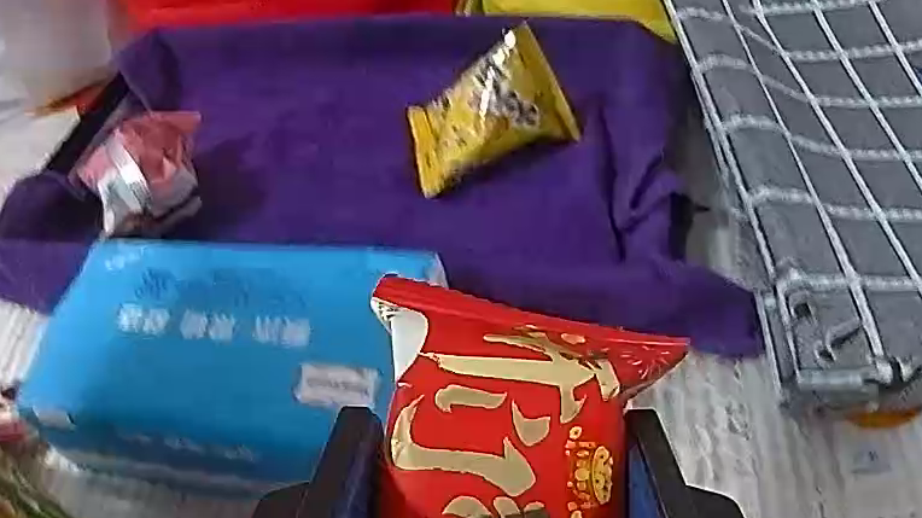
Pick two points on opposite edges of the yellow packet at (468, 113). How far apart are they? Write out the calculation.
Physical size ≈ 8.4 cm
Endpoints: (411, 137), (556, 78)
Size in pixels = √((556 - 411)² + (137 - 78)²) = 157 px
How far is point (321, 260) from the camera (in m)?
0.267
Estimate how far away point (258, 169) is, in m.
0.396
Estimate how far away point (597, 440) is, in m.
0.105
